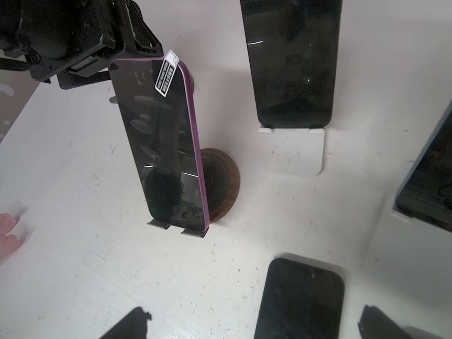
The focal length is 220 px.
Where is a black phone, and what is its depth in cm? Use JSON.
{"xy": [290, 30], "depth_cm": 16.5}
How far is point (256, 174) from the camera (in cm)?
26.4
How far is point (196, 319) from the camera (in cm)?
23.1
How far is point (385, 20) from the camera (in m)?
0.281
